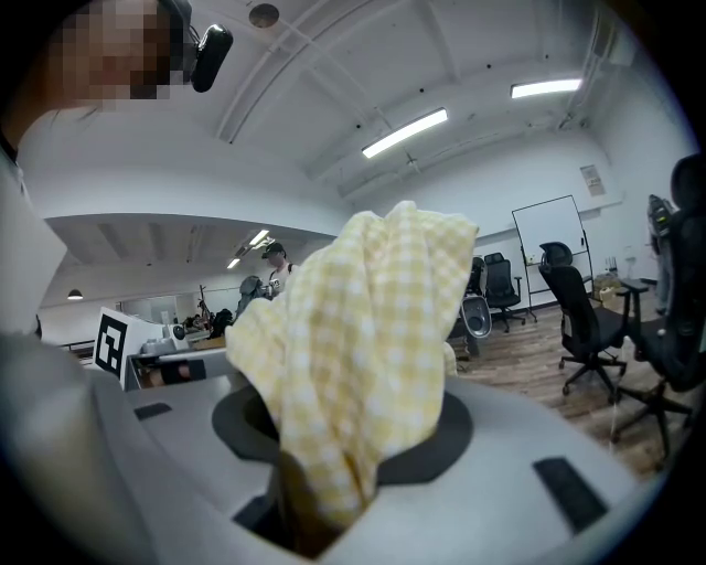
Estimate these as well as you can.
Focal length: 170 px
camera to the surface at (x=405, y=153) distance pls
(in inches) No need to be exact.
89in

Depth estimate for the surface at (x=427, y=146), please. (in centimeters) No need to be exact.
208cm

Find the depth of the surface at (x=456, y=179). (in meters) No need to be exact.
2.24m

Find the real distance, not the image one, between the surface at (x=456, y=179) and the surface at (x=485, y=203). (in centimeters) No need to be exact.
64cm

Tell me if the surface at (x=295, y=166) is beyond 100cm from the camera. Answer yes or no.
yes

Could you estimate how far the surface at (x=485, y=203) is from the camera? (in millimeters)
2038mm

